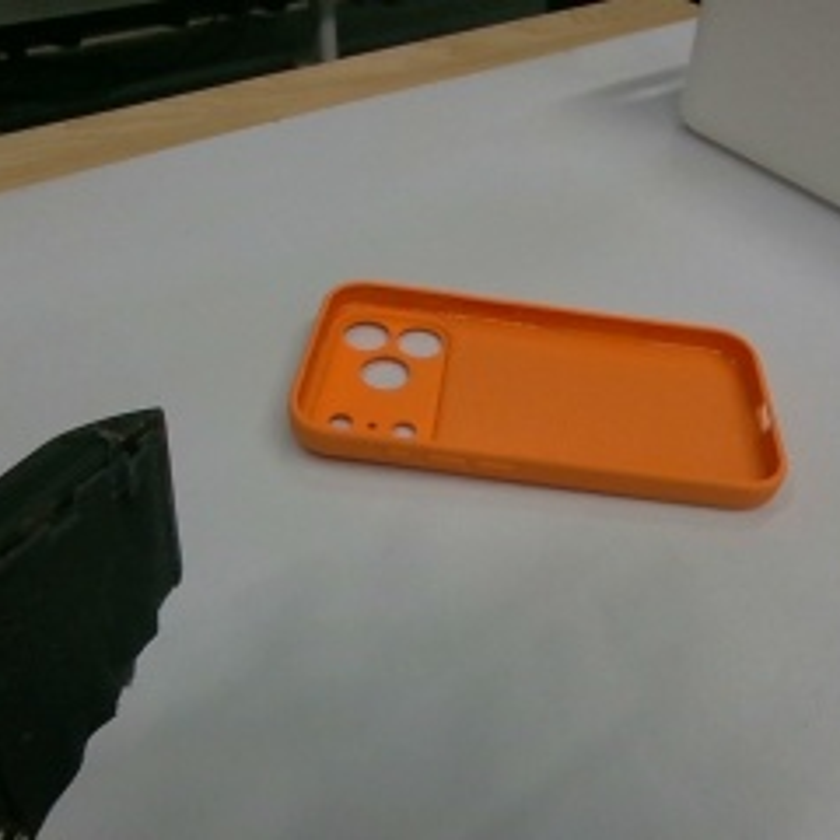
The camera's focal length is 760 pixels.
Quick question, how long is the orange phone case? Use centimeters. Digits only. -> 15.5
